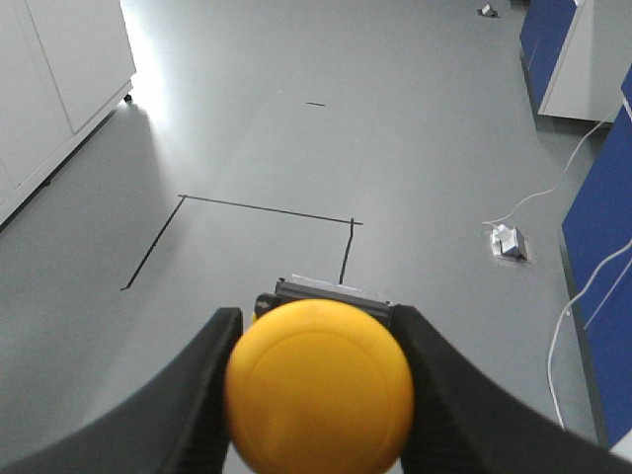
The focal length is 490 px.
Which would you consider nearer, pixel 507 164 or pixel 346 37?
pixel 507 164

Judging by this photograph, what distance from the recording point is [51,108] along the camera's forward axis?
174.1cm

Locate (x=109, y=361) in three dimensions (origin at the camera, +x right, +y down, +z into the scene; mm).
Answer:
(-531, 361, 1266)

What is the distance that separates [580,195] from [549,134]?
74.6cm

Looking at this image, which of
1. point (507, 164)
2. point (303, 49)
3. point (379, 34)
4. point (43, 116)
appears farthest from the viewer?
point (379, 34)

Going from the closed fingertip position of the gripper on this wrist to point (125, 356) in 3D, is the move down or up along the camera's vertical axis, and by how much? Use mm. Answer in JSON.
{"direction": "down", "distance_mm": 322}

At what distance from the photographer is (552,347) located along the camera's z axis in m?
1.31

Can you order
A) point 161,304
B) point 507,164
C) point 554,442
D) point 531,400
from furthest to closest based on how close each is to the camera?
point 507,164 > point 161,304 > point 531,400 > point 554,442

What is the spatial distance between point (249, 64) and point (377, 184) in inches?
43.87

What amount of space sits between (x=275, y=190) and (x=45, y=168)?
2.699ft

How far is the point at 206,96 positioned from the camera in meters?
2.27

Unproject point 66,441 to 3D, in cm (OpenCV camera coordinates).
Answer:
(-3.3, 3.0, 6.6)

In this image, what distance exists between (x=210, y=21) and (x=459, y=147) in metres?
1.75

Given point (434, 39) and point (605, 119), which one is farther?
point (434, 39)

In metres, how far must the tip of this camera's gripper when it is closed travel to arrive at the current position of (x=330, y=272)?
1.38

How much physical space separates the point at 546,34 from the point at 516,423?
240.6 centimetres

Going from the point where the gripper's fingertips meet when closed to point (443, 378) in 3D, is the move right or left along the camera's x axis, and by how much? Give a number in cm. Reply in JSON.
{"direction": "right", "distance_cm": 2.2}

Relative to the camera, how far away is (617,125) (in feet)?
4.10

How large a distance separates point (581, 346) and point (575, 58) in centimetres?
114.2

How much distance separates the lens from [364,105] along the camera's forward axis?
7.336 ft

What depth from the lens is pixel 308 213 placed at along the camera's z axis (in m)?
1.69

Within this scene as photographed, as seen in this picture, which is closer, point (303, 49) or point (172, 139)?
point (172, 139)

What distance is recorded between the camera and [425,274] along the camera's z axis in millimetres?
1504

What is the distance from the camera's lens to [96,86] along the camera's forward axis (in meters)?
1.97

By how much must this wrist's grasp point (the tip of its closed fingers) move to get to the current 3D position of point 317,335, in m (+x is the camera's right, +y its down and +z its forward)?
(0.000, -0.008, -0.025)

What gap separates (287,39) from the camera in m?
2.72

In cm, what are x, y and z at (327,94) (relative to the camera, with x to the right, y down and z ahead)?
(5.5, -59.9, 229.6)
